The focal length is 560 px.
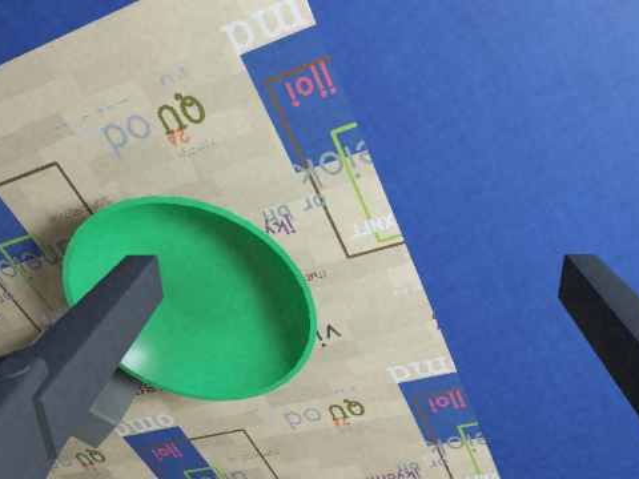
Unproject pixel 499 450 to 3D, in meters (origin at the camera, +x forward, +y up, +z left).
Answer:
(0.300, -0.115, -0.098)

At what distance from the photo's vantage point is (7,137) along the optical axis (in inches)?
9.66

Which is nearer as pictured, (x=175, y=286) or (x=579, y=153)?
(x=579, y=153)

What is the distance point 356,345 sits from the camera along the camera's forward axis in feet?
0.905

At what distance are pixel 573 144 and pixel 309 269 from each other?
0.122 metres

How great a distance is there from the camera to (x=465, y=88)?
0.661 feet

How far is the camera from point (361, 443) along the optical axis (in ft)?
1.032

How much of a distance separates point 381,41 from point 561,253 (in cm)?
11.5

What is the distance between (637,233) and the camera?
0.721ft

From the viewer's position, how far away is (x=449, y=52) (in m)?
0.196

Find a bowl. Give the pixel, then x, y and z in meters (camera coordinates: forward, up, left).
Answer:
(211,301), at (0.270, -0.029, 0.051)

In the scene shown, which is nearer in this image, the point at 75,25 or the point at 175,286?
the point at 75,25

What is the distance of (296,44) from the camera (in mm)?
203

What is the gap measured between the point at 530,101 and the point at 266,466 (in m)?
0.257

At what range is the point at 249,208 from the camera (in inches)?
9.60

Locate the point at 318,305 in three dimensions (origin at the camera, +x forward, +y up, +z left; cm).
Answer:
(26.6, -3.1, 0.0)

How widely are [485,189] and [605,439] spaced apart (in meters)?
0.162
